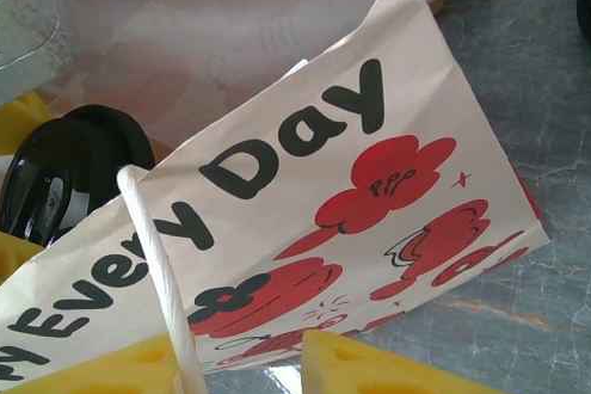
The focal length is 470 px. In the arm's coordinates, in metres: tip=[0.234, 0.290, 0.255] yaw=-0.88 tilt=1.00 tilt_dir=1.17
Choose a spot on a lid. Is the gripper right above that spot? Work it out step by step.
Lid: pixel (62, 179)
Spot straight below the gripper: (481, 359)
Gap right in the picture ≈ -0.096 m
Gap up in the picture ≈ 0.063 m
Picture right, in the arm's axes = (cos(yaw), sin(yaw)) = (cos(-0.88), sin(-0.88)) = (0.637, -0.771)
Picture up, in the arm's axes = (-sin(yaw), cos(yaw)) = (0.771, 0.637)
Move = gap right * picture right + gap up * picture up = -0.096 * (0.637, -0.771) + 0.063 * (0.771, 0.637) = (-0.013, 0.114) m
Target = tip + move = (0.234, 0.290) + (-0.013, 0.114) = (0.221, 0.404) m
Distance to move = sqrt((-0.013)^2 + 0.114^2) = 0.115 m
Lined up (within 0.02 m)? 0.115 >= 0.02, so no
